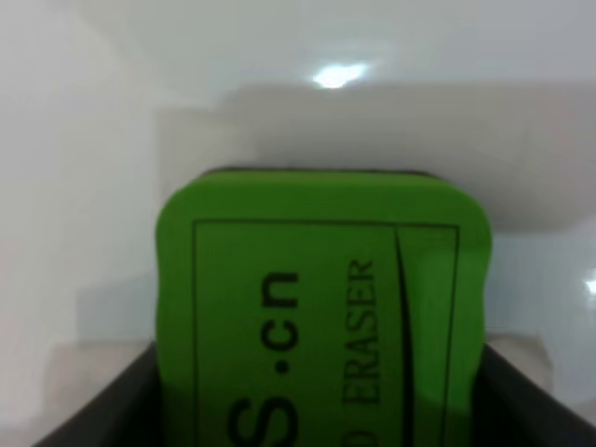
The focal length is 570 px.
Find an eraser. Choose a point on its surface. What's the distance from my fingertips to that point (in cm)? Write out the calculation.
Where the fingertips would meet: pixel (311, 365), depth ≈ 12.0 cm
Eraser: pixel (321, 308), depth ≈ 9.6 cm
Forward = object depth - fingertip depth = 9.6 - 12.0 = -2.4 cm
Right of the fingertips ≈ 0.1 cm
Down from the fingertips ≈ -1.6 cm
Distance = √(forward² + right² + down²) = √((-2.4)² + 0.1² + (-1.6)²) = 2.9 cm
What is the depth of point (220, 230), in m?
0.09
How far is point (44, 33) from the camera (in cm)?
11.3
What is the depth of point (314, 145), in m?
0.12
